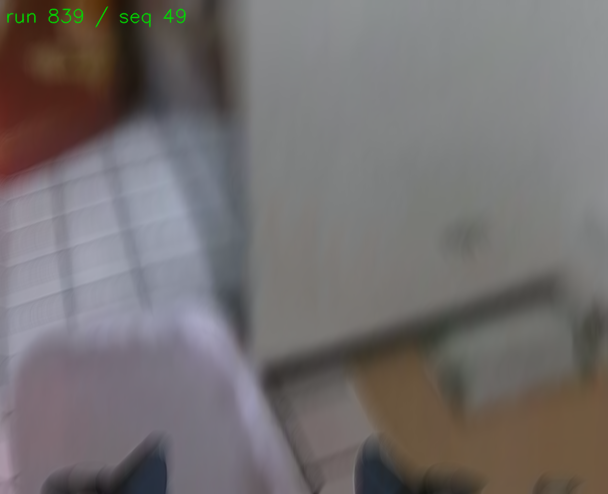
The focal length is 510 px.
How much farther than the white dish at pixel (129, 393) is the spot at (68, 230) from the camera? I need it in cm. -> 9.1 centimetres.
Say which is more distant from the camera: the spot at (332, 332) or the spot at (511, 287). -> The spot at (511, 287).
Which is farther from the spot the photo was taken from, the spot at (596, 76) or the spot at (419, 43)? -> The spot at (596, 76).
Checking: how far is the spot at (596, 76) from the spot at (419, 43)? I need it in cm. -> 10.4 centimetres.
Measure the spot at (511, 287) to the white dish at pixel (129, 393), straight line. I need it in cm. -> 22.6 centimetres.
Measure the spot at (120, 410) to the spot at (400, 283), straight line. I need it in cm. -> 15.7 centimetres.
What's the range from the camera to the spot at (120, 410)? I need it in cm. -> 24.6 centimetres.
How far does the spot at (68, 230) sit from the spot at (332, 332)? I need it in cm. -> 21.2 centimetres.
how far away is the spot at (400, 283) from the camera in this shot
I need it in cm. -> 25.2 centimetres.
